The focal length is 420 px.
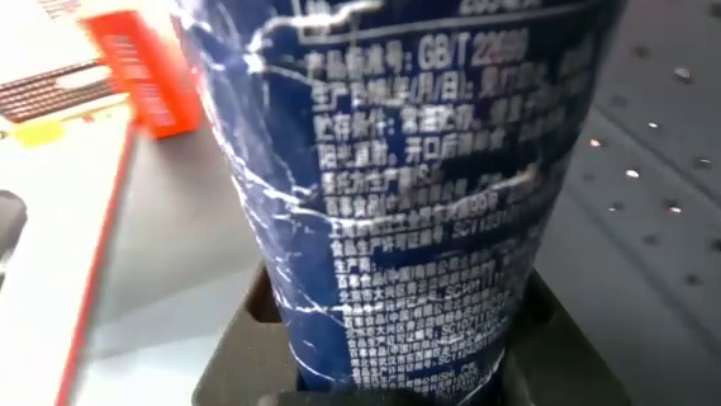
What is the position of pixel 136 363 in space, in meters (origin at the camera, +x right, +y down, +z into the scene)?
(-0.122, 0.087, 0.222)

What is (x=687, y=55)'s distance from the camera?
17.2cm

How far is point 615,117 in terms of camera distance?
21.7cm

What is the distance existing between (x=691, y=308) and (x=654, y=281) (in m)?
0.021

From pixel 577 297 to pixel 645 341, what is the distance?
0.037 meters

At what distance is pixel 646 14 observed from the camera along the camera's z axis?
186 millimetres

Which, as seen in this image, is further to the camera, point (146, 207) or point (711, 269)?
point (146, 207)

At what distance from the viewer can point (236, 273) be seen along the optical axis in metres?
0.261

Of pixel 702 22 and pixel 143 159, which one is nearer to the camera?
pixel 702 22

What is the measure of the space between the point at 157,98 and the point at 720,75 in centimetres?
34.8

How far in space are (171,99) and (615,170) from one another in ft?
1.045

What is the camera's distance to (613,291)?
0.757 feet

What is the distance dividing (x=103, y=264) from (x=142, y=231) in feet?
0.110

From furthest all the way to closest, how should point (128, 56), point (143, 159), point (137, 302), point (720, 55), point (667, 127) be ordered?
1. point (143, 159)
2. point (128, 56)
3. point (137, 302)
4. point (667, 127)
5. point (720, 55)

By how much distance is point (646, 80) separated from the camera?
19.3cm

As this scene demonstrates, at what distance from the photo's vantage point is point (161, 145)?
1.232 ft

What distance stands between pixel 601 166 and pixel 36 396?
33.2 cm

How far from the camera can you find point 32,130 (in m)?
0.636

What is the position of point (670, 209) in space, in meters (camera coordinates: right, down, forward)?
(0.147, 0.003, 0.195)

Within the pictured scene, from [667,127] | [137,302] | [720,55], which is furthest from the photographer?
[137,302]

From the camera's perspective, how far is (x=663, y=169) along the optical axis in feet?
0.637

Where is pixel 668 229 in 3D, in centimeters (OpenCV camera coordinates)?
(14.8, 1.2, 19.8)
